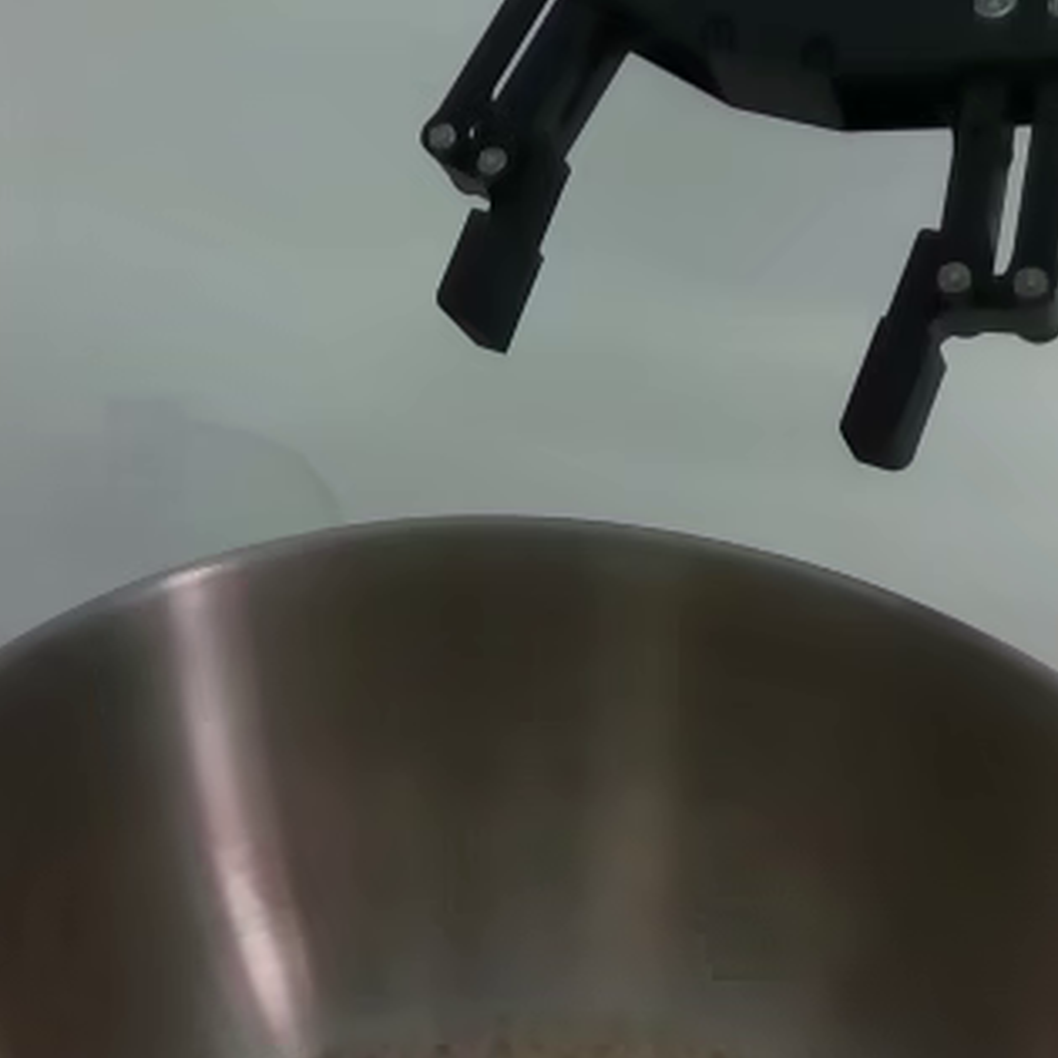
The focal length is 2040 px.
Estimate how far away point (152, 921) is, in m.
0.349
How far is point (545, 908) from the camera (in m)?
0.365
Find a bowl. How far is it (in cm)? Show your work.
Position in the image: (387, 784)
Opposite edges: (508, 522), (508, 1022)
Span in pixels = 1022 - 522 = 500 px
Actual span ≈ 8.9 cm
Depth = focal length · actual span / span in pixels = 2040 · 8.9 / 500 = 36.3 cm
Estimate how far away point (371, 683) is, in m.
0.360
